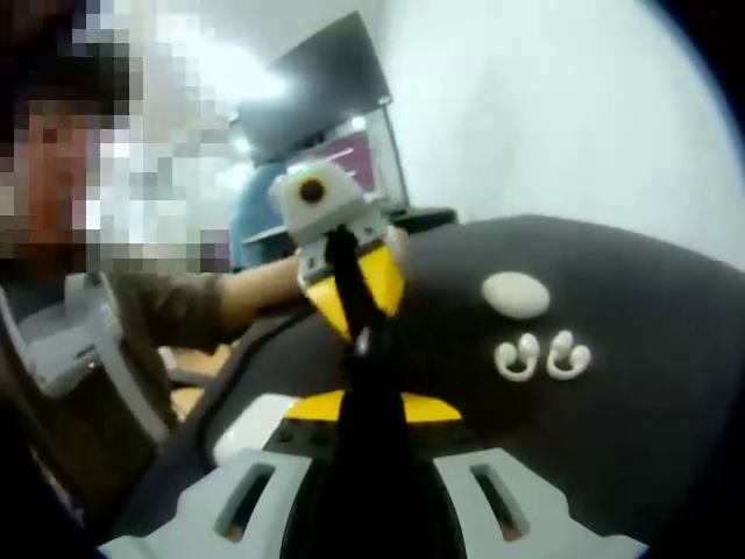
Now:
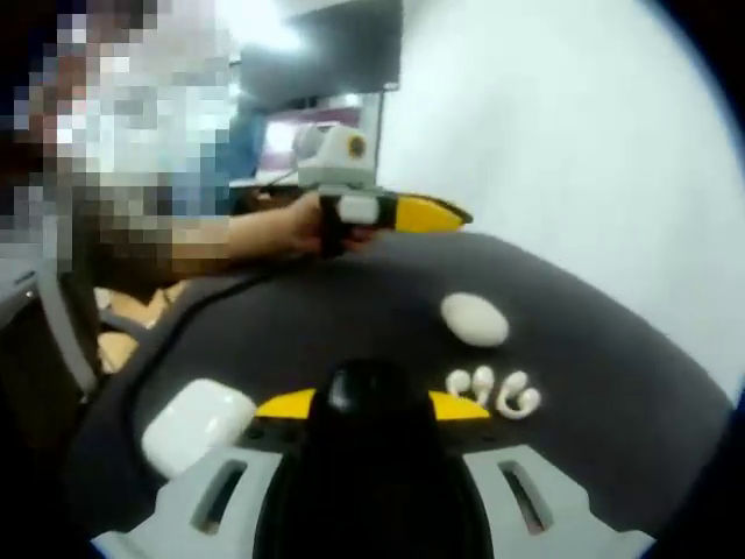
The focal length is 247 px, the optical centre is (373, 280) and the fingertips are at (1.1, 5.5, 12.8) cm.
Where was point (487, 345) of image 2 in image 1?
[531, 316]
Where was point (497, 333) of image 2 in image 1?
[540, 302]
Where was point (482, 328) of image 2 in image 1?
[525, 301]
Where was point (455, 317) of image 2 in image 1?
[497, 296]
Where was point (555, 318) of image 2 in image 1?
[596, 274]
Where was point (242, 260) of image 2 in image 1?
[290, 298]
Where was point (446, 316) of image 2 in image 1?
[488, 297]
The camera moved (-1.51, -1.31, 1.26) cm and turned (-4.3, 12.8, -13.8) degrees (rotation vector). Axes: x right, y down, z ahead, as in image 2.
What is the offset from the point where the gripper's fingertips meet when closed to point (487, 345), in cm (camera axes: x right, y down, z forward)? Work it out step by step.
In image 1: (531, 316)
Lens distortion: too large to triangulate
Estimated depth ≈ 16.2 cm
Right of the camera ≈ 8.2 cm
Down from the camera ≈ 4.7 cm
From the fingertips = (right, down, depth) - fingertips = (8.2, 4.7, 16.2) - (1.1, 5.5, 12.8) = (7.1, -0.8, 3.4) cm
Would closing now pinch that exact spot? no
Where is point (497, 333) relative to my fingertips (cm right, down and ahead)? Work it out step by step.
In image 1: (540, 302)
Lens distortion: too large to triangulate
Estimated depth ≈ 16.3 cm
Right of the camera ≈ 9.1 cm
Down from the camera ≈ 3.9 cm
From the fingertips = (right, down, depth) - fingertips = (9.1, 3.9, 16.3) - (1.1, 5.5, 12.8) = (8.0, -1.6, 3.5) cm
Would closing now pinch that exact spot? no
